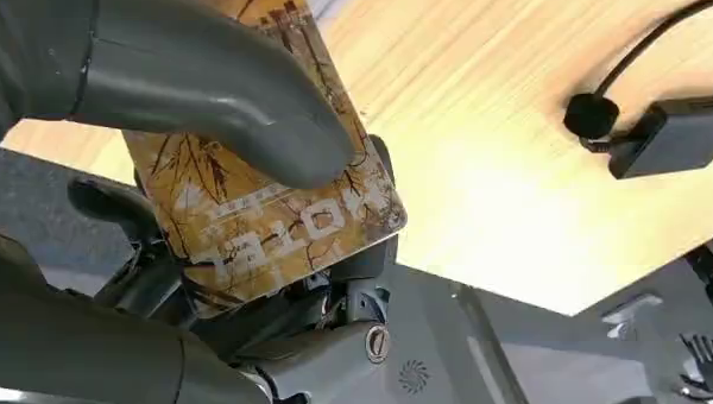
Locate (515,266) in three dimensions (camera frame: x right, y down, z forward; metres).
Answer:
(0.130, 0.053, 0.422)

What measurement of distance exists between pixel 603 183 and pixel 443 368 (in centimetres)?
108.5

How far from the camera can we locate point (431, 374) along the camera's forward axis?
1359mm

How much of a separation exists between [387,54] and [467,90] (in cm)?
5.1

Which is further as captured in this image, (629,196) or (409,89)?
(629,196)

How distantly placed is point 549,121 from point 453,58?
86 millimetres

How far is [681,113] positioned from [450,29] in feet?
0.54

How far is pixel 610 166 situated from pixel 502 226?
78 mm

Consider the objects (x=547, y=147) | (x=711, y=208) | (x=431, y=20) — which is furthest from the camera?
(x=711, y=208)

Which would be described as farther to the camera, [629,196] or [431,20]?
[629,196]

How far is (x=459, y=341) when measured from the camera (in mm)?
1455

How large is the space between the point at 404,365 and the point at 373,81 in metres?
1.30

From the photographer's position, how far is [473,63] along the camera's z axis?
0.800 ft

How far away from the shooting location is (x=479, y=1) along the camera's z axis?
219mm

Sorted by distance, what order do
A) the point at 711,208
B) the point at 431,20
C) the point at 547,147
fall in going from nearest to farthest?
the point at 431,20 < the point at 547,147 < the point at 711,208

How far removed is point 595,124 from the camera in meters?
0.28

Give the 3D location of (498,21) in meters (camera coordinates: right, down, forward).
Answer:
(0.062, -0.078, 0.230)

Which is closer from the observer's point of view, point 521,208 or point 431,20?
point 431,20

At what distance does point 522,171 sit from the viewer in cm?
32.2

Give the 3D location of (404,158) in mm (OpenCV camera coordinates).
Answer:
(26, -23, 282)

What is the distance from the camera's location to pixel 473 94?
0.850ft

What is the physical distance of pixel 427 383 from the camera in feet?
4.46

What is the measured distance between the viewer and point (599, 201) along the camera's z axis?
379 millimetres
